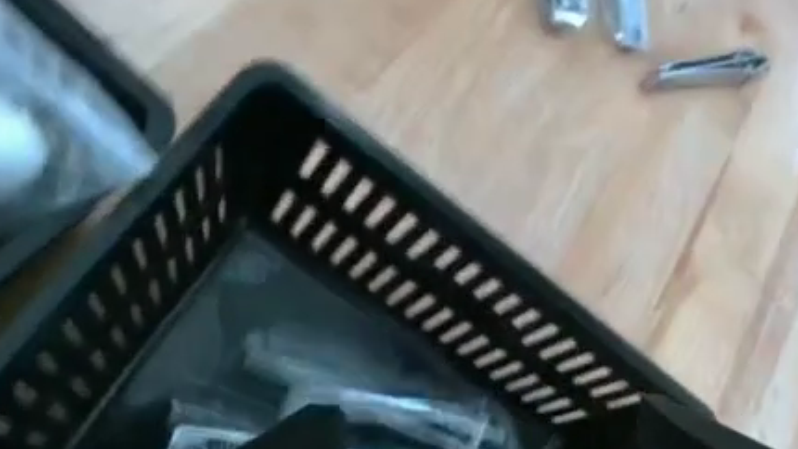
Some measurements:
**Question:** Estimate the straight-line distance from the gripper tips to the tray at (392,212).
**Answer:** ~6.0 cm.

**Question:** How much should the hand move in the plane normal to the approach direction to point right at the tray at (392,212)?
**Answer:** 2.0 cm left and 2.8 cm up.

